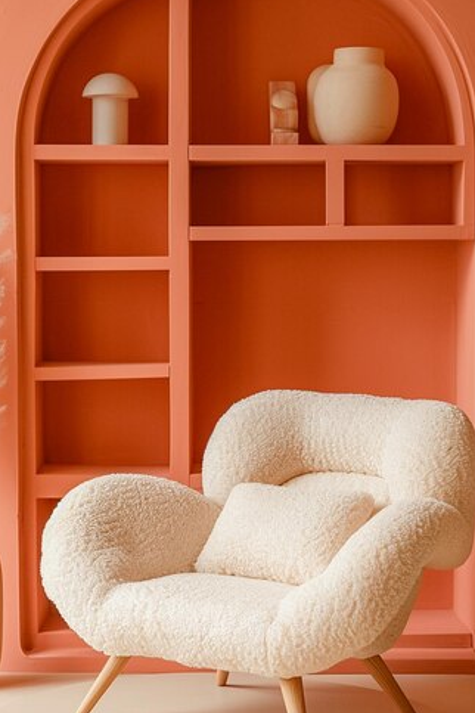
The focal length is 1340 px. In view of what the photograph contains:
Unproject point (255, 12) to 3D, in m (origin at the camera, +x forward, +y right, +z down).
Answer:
(4.09, 0.06, -1.04)

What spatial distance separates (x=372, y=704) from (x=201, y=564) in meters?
0.56

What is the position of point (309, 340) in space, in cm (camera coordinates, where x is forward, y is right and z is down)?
(412, 22, -5)

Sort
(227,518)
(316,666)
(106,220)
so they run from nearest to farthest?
(316,666) → (227,518) → (106,220)

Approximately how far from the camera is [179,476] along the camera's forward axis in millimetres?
3864

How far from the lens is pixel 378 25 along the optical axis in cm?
408

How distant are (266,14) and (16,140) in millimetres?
875

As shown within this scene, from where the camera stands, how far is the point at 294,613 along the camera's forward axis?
9.39 feet

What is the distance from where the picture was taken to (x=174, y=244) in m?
3.84

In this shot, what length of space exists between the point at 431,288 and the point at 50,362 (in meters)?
1.18

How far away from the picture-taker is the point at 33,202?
12.6ft

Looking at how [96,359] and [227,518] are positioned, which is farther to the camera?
[96,359]

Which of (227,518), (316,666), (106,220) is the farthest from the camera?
(106,220)

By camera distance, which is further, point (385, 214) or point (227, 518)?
point (385, 214)

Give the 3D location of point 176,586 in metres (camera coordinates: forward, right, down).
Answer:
(3.07, -0.14, 0.53)

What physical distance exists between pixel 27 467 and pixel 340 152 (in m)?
1.27

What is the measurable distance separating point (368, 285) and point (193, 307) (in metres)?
0.54

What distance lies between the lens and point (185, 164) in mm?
3836

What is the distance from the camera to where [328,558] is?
3181 millimetres

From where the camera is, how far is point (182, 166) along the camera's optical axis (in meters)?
3.84

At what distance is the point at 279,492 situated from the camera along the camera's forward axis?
3.35 meters

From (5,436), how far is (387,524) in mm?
1352

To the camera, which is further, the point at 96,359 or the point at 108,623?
the point at 96,359
